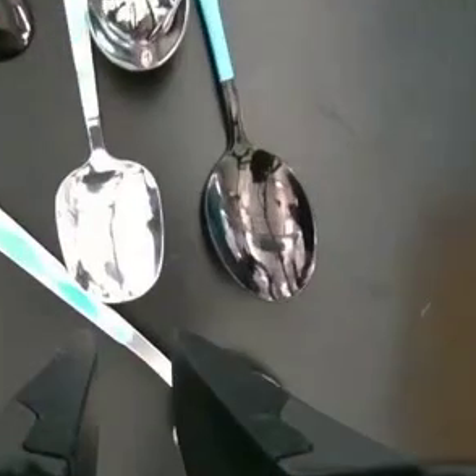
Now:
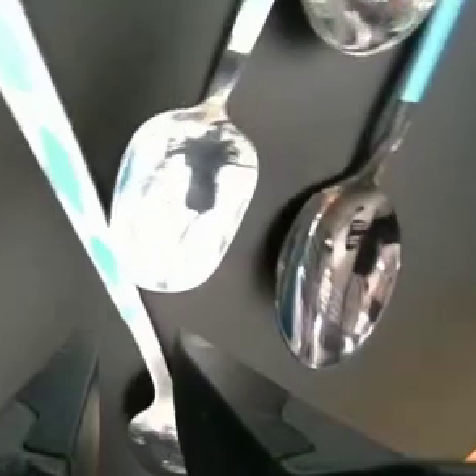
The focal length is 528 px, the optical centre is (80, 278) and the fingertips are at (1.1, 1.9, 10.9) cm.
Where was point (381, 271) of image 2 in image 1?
[282, 188]
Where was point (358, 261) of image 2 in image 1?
[262, 190]
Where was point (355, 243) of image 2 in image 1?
[250, 179]
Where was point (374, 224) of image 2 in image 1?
[254, 158]
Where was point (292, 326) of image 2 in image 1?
[251, 280]
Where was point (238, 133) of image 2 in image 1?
[120, 161]
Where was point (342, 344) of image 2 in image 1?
[288, 258]
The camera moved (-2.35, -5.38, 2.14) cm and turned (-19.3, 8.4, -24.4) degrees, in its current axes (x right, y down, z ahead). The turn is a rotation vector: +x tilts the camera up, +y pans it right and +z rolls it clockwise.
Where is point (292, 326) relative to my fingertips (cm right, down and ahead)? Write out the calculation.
Same point in image 1: (251, 280)
Lens distortion: small
With the camera's turn undone = (251, 280) rotated by (19.3, -8.4, 24.4) degrees = (196, 160)
Shift in y = 160 - 326 = -166 px
Pixels from centre = 160 - 278 = -118 px
Depth = (focal length × move down - pixels from centre × move ahead) / shift = (528 × (-5.38) - (-118) × 2.14) / (-166) = (-2840.64 - (-252.52)) / (-166) = -2588.12 / (-166) = 15.6 cm
Right of the camera = (x - centre x) × depth / focal length = (292 - 80) × 15.6 / 528 = 6.3 cm
Down from the camera = (y - centre y) × depth / focal length = (326 - 278) × 15.6 / 528 = 1.4 cm
From the fingertips = (right, down, depth) - fingertips = (6.3, 1.4, 15.6) - (1.1, 1.9, 10.9) = (5.2, -0.5, 4.7) cm
Would closing now pinch that exact spot? no
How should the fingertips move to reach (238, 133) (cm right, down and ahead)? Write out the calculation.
Same point in image 1: (120, 161)
Lens distortion: small
With the camera's turn undone = (120, 161) rotated by (19.3, -8.4, 24.4) degrees = (136, -26)
Shift in y = -26 - 133 = -159 px
Pixels from centre = -26 - 278 = -304 px
Depth = (focal length × move down - pixels from centre × move ahead) / shift = (528 × (-5.38) - (-304) × 2.14) / (-159) = (-2840.64 - (-650.56)) / (-159) = -2190.08 / (-159) = 13.8 cm
Right of the camera = (x - centre x) × depth / focal length = (238 - 80) × 13.8 / 528 = 4.1 cm
Down from the camera = (y - centre y) × depth / focal length = (133 - 278) × 13.8 / 528 = -3.8 cm
From the fingertips = (right, down, depth) - fingertips = (4.1, -3.8, 13.8) - (1.1, 1.9, 10.9) = (3.0, -5.7, 2.9) cm
Would closing now pinch that exact spot? no
